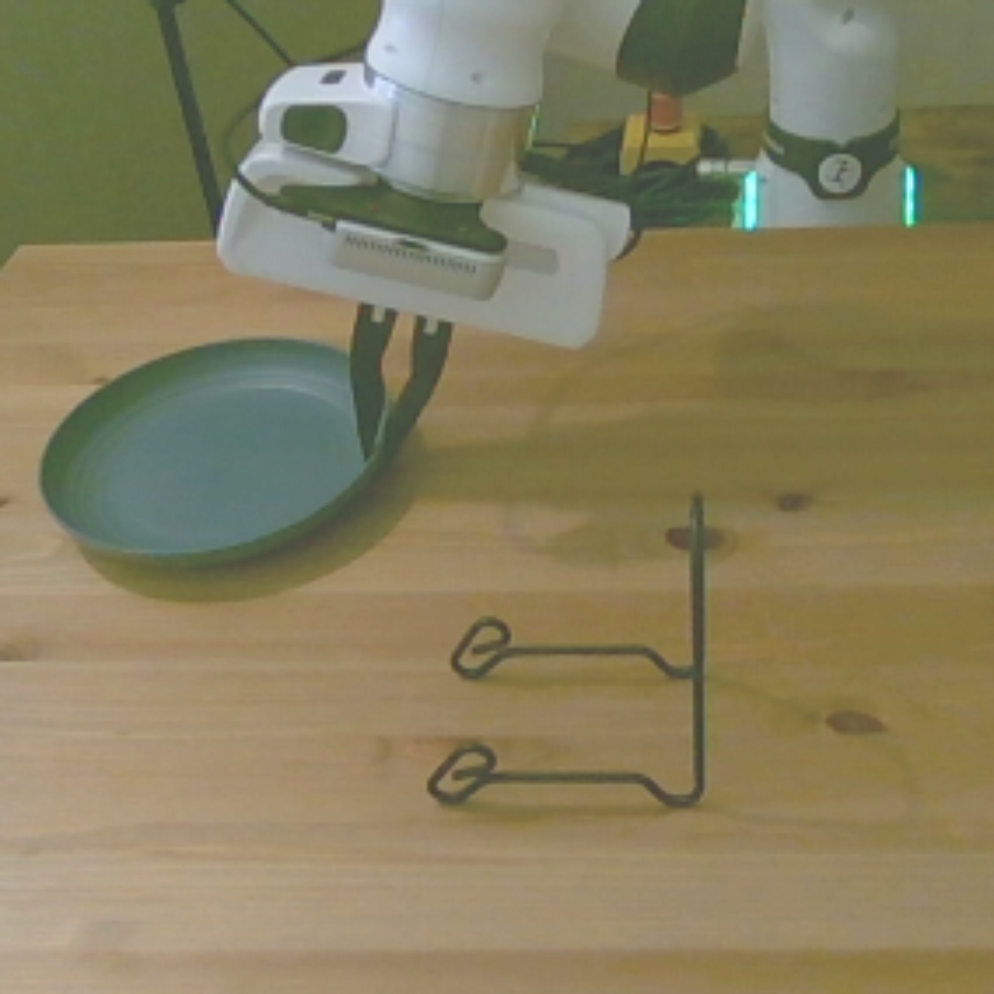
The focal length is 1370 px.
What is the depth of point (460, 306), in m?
0.71
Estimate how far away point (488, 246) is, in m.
0.69
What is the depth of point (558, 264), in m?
0.70
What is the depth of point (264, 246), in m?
0.69
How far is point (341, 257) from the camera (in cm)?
69.4
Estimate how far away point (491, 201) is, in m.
0.68
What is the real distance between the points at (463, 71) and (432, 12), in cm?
3.0
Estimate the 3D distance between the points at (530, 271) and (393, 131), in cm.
10.4
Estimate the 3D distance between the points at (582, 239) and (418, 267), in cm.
8.5
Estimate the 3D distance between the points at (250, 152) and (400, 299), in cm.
10.5
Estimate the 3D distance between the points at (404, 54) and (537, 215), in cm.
10.5
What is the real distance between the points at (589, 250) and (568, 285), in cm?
2.2
